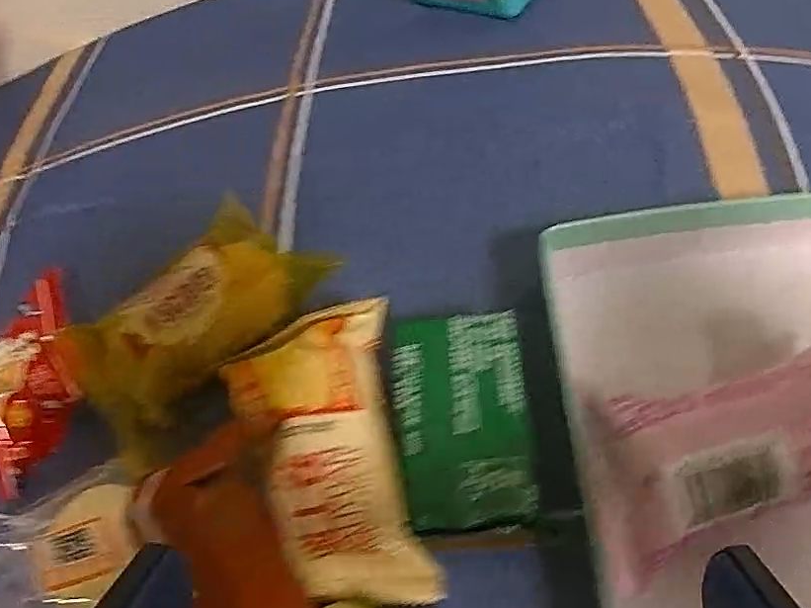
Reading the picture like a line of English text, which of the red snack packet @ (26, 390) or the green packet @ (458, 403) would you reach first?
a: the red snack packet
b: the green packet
a
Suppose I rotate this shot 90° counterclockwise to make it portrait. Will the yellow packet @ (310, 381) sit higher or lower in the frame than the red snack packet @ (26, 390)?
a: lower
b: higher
b
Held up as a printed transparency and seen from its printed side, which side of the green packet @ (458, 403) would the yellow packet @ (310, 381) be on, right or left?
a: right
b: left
b
